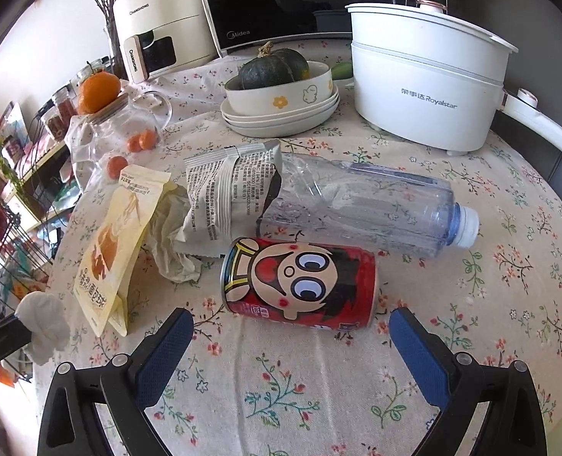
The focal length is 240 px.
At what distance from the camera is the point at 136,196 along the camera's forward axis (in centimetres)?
17.8

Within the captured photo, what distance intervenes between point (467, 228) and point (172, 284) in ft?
0.778

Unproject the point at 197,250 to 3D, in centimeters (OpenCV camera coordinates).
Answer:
(-6.6, 1.7, 17.6)

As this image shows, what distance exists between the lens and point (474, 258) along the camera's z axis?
0.494 ft

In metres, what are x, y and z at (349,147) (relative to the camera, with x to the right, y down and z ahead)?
(0.082, -0.098, 0.265)

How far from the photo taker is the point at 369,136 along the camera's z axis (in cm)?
27.7

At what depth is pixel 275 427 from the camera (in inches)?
4.20

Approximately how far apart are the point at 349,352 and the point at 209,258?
13.7cm

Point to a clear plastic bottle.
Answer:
(367,206)

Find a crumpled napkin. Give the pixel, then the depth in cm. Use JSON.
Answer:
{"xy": [172, 249], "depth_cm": 17.8}

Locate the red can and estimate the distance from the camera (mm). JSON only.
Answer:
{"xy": [299, 283], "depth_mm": 118}

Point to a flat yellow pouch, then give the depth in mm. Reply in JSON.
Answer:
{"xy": [113, 241], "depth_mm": 169}

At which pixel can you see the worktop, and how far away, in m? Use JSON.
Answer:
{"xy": [328, 394], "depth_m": 0.116}

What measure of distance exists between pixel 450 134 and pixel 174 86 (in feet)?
1.658

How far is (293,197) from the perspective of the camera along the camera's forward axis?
16.0 cm

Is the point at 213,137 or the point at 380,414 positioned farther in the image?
the point at 213,137

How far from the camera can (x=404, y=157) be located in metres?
0.243

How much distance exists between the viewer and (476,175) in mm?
213

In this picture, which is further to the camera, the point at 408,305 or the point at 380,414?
the point at 408,305

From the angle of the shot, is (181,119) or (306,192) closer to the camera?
(306,192)

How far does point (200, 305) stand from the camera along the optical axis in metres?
0.170

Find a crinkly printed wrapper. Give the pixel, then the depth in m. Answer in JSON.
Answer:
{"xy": [229, 191], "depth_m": 0.148}

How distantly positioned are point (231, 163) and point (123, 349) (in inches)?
7.06
